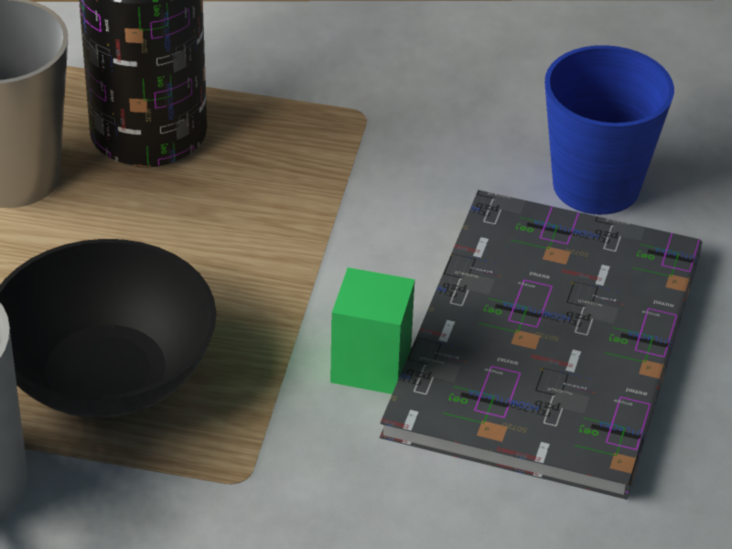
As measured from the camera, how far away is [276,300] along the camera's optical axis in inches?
49.56

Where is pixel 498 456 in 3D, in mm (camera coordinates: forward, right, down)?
(1167, 71, 98)

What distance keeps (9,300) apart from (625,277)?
1.160 feet

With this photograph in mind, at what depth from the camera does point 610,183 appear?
129.8 cm

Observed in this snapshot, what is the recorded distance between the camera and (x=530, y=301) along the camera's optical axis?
1246 millimetres

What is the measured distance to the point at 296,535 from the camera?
1.13 m

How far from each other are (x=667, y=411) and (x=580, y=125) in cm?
17.9

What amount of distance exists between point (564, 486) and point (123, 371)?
0.25 meters

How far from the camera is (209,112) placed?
138.2 cm

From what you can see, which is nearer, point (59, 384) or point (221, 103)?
point (59, 384)

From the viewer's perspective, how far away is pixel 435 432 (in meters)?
1.17

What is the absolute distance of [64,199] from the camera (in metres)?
1.32

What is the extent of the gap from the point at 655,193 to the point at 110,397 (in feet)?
1.27

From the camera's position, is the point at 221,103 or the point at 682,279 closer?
the point at 682,279

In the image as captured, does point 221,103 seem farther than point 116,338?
Yes

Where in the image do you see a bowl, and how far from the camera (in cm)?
(106, 326), 123.4 cm

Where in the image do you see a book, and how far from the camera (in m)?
(545, 344), 1.221 m

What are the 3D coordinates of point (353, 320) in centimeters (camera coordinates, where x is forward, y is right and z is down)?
(117.5, -0.7, 2.5)

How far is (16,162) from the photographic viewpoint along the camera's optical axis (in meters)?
1.28
